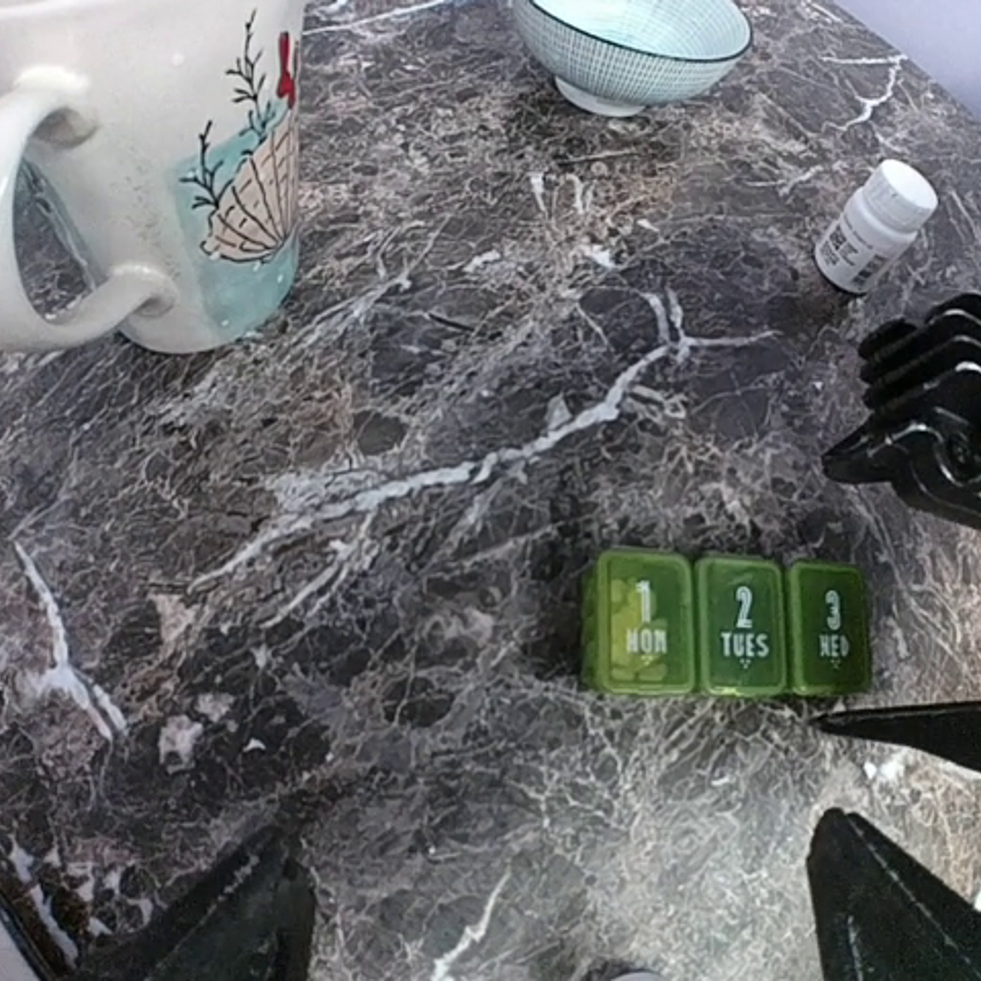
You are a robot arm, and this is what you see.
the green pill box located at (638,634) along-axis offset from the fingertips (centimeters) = 9.0
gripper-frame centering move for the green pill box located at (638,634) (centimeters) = 2.1 to the right, then 2.2 down
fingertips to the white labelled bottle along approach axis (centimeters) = 21.3
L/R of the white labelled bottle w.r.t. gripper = right
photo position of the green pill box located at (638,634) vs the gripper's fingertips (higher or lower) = higher
